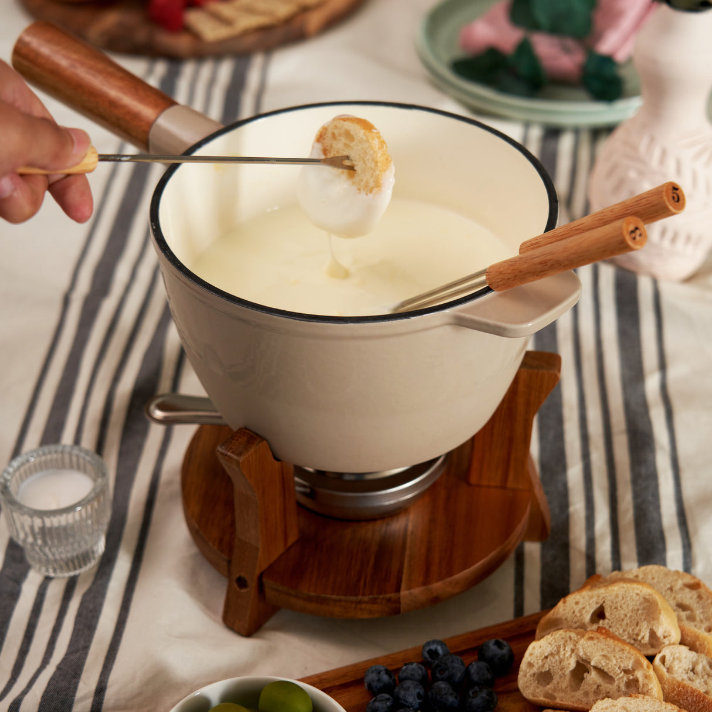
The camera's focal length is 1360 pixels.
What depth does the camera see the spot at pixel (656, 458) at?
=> 0.836 m
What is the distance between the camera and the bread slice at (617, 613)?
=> 0.674 m
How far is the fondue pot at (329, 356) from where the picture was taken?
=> 0.610 m
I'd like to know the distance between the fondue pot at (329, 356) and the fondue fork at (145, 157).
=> 0.132 m
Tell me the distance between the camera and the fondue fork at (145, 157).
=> 0.642 m
